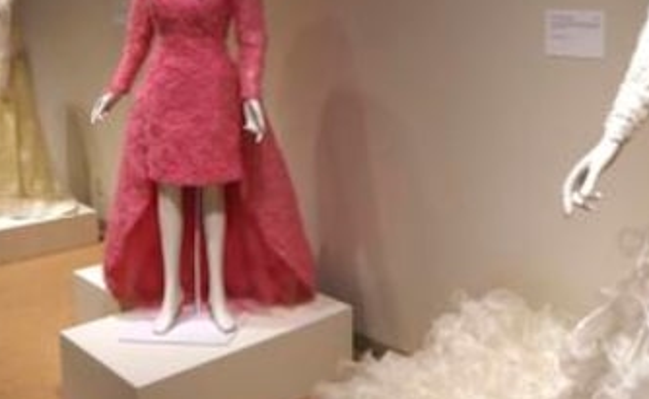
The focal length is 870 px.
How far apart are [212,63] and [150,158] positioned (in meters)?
0.35

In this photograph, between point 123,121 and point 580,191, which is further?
point 123,121

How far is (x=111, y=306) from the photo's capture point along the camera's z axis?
11.0 ft

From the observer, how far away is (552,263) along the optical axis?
260cm

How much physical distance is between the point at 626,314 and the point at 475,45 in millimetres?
1302

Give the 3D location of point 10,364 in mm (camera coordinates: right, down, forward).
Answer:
(-1134, 602, 3442)

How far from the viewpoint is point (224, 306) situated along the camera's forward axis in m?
2.98

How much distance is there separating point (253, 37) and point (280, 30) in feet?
2.52

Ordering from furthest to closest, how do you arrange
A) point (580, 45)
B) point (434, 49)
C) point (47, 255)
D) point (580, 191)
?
1. point (47, 255)
2. point (434, 49)
3. point (580, 45)
4. point (580, 191)

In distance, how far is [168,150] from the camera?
9.13 ft

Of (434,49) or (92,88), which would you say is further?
(92,88)

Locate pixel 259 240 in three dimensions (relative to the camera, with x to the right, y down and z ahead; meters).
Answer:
(-0.21, 0.14, 3.06)

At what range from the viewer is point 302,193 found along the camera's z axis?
11.8 feet

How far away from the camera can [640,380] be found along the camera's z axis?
1.53 m

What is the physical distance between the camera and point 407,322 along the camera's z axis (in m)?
3.18

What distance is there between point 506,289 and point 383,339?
70 centimetres

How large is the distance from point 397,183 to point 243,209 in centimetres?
54

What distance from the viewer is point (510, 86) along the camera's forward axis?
2.61 m

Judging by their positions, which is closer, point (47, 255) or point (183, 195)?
point (183, 195)

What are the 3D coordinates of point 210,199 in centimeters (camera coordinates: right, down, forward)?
(-36, 0, 290)

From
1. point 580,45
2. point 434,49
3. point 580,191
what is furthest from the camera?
point 434,49

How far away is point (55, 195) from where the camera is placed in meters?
5.00

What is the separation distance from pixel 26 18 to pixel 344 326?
3488 mm
